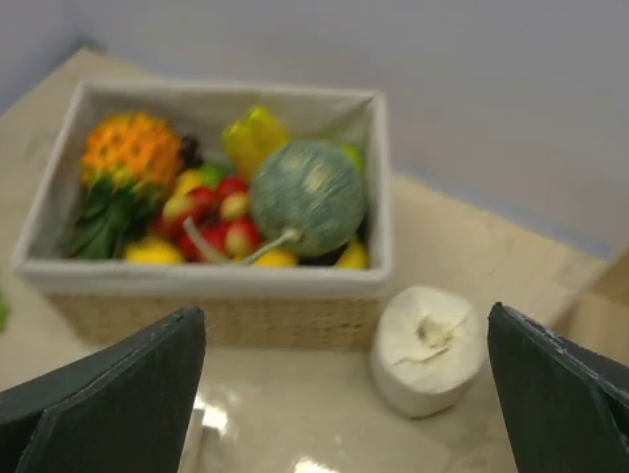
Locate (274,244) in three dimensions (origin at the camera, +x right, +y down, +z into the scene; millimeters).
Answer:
(-39, 8, 520)

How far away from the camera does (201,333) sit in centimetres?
15.0

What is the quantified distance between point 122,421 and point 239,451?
0.512 metres

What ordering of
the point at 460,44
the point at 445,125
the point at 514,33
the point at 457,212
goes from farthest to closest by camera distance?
the point at 457,212, the point at 445,125, the point at 460,44, the point at 514,33

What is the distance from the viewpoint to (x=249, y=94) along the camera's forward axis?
2.003 ft

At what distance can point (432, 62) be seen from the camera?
2.065 ft

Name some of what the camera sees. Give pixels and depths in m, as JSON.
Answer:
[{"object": "roll", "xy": [429, 345], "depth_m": 0.512}]

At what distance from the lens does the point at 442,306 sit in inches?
20.81

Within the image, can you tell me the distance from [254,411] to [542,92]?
0.490m

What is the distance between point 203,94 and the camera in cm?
61.3

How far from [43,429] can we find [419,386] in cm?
45.8

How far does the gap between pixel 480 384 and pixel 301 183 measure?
32.5 cm

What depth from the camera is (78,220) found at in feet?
1.807

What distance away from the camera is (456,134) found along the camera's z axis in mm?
689

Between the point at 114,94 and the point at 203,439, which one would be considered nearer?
the point at 203,439

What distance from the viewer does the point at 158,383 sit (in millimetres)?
114

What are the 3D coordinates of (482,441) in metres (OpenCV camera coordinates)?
(0.190, 0.232, 0.568)
